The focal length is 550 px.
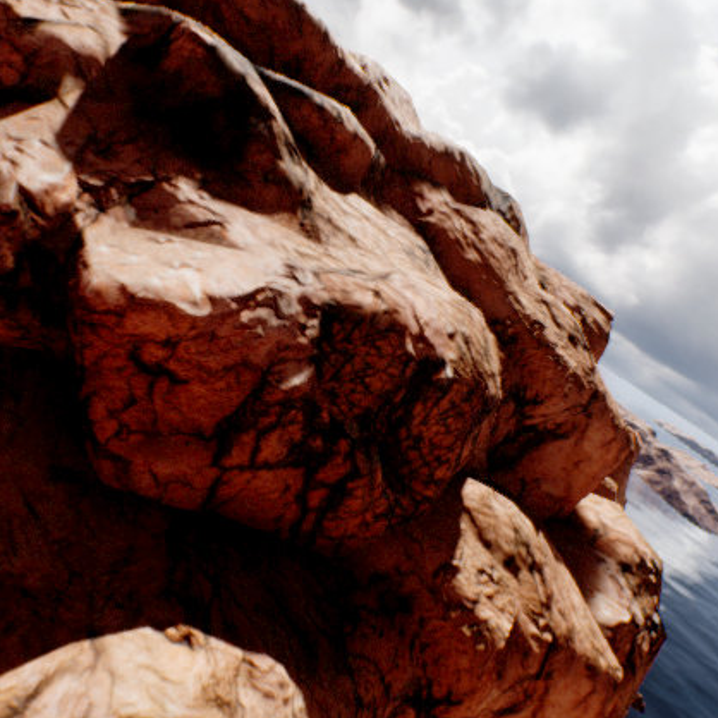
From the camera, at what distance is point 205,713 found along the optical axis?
468 inches

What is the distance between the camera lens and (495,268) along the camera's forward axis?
3180cm

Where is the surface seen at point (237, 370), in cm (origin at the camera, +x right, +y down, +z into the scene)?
(-353, 26, 1585)

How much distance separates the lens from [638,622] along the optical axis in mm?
35823

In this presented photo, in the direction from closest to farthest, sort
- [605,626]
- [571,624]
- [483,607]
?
[483,607] < [571,624] < [605,626]

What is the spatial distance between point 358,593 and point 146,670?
355 inches

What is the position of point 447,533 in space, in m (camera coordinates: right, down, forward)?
(3.42, 6.73, 22.58)

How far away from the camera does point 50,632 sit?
11.8 meters

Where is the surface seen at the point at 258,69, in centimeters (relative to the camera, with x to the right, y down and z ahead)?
(-439, -1266, 2269)

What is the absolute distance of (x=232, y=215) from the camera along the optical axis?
18914mm

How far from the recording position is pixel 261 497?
1721 centimetres

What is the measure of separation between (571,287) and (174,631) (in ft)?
129

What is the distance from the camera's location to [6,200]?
14112mm

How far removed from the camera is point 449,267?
3008 centimetres

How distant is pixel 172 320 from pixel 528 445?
1065 inches

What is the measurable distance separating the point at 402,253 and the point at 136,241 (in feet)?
40.6

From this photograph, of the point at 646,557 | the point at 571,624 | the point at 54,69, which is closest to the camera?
the point at 54,69

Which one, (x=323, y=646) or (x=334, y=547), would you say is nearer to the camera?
(x=323, y=646)

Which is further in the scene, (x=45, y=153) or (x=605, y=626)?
(x=605, y=626)

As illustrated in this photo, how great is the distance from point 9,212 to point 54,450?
6628 millimetres

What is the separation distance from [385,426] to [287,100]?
48.8 feet

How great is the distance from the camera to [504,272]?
105ft

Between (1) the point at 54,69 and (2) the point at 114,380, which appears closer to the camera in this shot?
(2) the point at 114,380
